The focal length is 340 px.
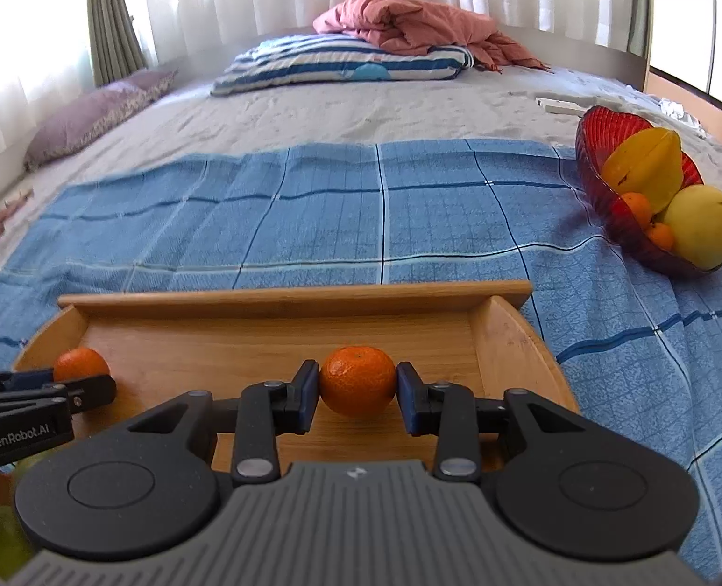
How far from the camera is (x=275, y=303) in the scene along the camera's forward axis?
0.21 metres

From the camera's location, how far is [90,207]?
1.196 ft

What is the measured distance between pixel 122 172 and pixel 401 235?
438mm

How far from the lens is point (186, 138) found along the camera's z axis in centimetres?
55.9

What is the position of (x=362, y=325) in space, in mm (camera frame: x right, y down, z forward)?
(1, 20, 212)

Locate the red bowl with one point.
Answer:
(609,126)

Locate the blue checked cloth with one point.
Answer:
(315,210)

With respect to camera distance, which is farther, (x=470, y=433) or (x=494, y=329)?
(x=494, y=329)

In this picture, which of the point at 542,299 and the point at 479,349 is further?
the point at 542,299

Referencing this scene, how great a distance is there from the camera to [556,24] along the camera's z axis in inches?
36.50

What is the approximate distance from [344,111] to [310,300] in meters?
0.47

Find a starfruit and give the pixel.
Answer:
(647, 162)

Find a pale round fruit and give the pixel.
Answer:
[701,232]

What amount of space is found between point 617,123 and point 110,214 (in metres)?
0.61

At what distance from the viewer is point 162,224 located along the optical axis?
1.025 ft

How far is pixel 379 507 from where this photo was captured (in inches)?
1.89

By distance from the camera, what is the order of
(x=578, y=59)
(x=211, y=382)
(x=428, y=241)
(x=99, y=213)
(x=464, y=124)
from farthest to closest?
(x=578, y=59), (x=464, y=124), (x=99, y=213), (x=428, y=241), (x=211, y=382)

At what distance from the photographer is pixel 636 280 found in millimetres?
225

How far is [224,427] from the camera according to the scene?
0.288 ft

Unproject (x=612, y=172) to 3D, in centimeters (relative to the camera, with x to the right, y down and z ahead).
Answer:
(24.5, -11.5, 25.9)

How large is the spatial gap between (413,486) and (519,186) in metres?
0.34
